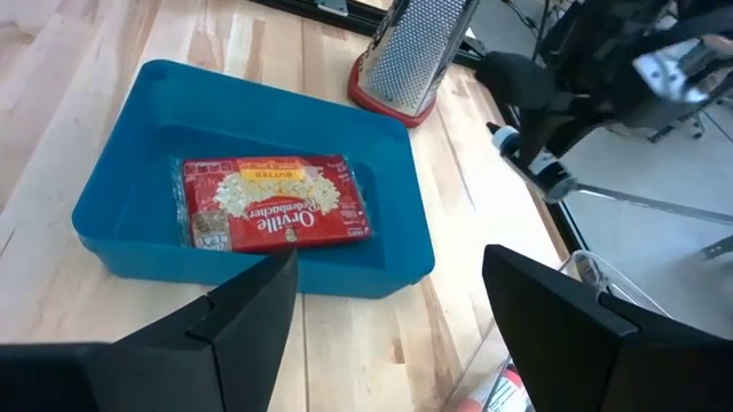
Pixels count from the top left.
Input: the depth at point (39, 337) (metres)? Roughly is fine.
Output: 0.23 m
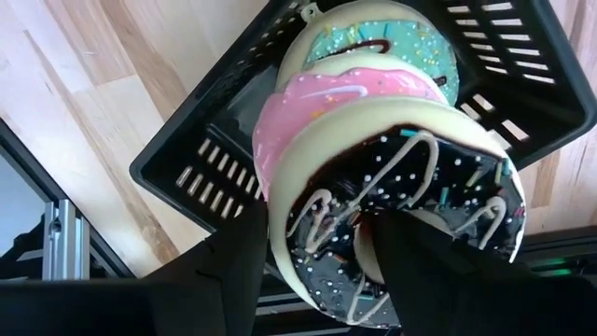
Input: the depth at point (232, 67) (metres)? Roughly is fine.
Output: 0.11 m
